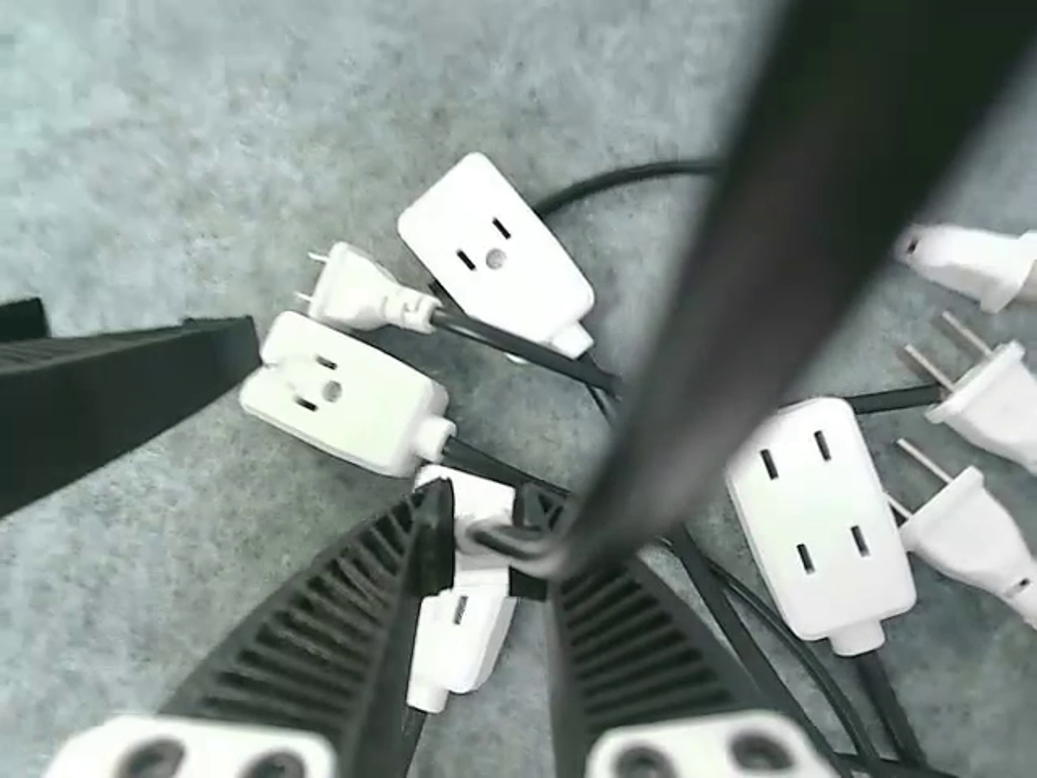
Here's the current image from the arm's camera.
[request] Is it wrong to say that the small white plug at <963, 530> sits left of the white multi-outlet block at <473, 230> from the camera's point of view?
[reply] yes
[request] Scanning the image left to right, which of the white multi-outlet block at <473, 230> or the small white plug at <963, 530> would the arm reach last?
[reply] the small white plug
[request] If someone viewed this photo upside down, would the white multi-outlet block at <473, 230> look higher than the small white plug at <963, 530> to them?
[reply] no
[request] If pixel rows were numbered from the bottom of the photo upward, which of the white multi-outlet block at <473, 230> or the small white plug at <963, 530> would sit on a lower-numbered row?
[reply] the small white plug
